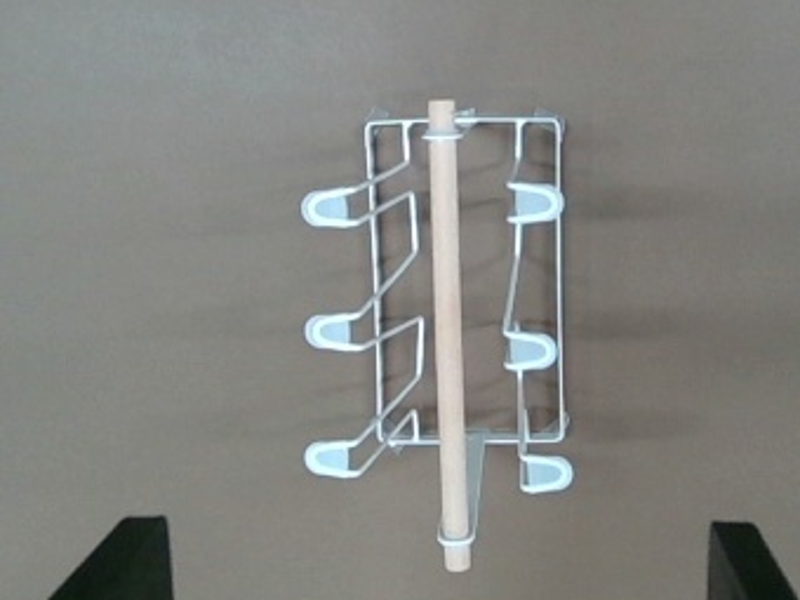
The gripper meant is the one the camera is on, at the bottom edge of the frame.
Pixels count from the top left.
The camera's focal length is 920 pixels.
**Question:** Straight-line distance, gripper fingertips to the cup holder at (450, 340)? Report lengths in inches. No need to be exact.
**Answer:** 12 in

